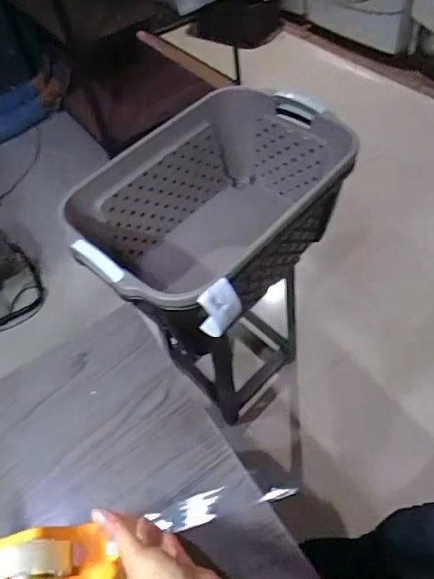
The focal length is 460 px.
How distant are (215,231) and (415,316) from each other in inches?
32.77

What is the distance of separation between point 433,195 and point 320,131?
131.4 cm

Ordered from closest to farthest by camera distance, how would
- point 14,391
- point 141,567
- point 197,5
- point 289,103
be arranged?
point 141,567, point 14,391, point 289,103, point 197,5

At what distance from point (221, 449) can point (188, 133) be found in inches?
27.69

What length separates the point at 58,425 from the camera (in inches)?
25.00

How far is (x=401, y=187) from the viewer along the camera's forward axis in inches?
81.27

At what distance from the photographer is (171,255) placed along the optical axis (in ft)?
3.721

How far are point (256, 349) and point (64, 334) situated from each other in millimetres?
849

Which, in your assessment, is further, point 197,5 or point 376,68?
point 376,68

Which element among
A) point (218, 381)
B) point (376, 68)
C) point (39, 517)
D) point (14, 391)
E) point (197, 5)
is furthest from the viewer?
point (376, 68)

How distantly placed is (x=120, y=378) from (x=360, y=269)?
1.250m

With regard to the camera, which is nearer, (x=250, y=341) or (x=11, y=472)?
(x=11, y=472)

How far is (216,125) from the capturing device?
1.049 metres

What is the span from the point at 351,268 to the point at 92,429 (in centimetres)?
129.1

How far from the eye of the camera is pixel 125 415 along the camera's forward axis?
25.01 inches

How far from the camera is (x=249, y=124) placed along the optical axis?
1.052m

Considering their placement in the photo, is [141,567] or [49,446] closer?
[141,567]

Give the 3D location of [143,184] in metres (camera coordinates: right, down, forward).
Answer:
(-0.164, -0.235, 1.006)

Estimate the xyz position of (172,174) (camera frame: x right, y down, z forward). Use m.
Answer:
(-0.103, -0.267, 1.041)

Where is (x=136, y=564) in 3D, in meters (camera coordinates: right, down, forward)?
(-0.068, 0.229, 0.405)

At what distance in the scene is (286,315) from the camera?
153.1cm

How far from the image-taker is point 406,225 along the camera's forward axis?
71.17 inches

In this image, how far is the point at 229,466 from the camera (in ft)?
1.891
